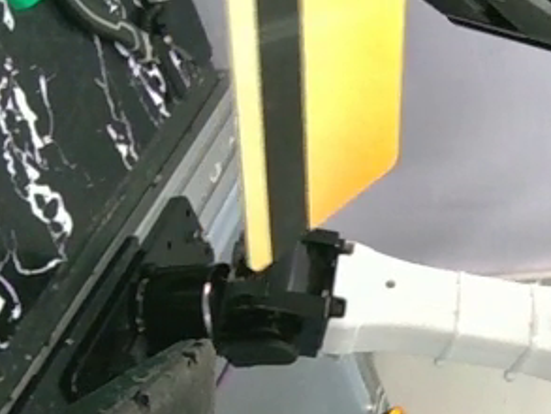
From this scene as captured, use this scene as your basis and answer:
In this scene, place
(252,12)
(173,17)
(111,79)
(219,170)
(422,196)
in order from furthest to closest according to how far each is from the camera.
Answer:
(422,196) → (219,170) → (173,17) → (111,79) → (252,12)

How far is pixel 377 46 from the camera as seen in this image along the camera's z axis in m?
0.170

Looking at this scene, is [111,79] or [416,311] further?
[111,79]

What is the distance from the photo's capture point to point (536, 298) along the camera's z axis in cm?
52.4

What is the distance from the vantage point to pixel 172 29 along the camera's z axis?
0.684 meters

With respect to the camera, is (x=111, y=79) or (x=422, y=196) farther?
(x=422, y=196)

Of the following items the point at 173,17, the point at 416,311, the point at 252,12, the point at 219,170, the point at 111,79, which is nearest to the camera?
the point at 252,12

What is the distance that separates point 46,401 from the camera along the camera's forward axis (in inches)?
19.91

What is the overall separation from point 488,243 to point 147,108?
16.23 inches

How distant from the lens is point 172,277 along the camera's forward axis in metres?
0.579

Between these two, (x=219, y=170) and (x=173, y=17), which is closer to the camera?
(x=173, y=17)

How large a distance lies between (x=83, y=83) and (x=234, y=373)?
0.281 meters

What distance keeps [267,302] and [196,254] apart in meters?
0.158

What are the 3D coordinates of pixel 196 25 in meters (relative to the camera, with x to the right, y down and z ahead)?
(-0.063, -0.154, 0.729)

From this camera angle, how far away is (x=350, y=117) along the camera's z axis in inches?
6.74

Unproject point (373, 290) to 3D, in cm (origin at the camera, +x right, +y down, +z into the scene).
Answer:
(6.4, 5.4, 52.1)

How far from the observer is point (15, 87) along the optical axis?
0.516 m

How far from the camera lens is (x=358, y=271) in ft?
1.730

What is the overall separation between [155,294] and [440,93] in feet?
1.135

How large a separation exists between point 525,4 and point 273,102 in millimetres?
79

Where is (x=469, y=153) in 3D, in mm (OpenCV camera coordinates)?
(194, -54, 798)

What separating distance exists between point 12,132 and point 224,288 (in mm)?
159

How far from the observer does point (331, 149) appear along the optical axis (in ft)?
0.556
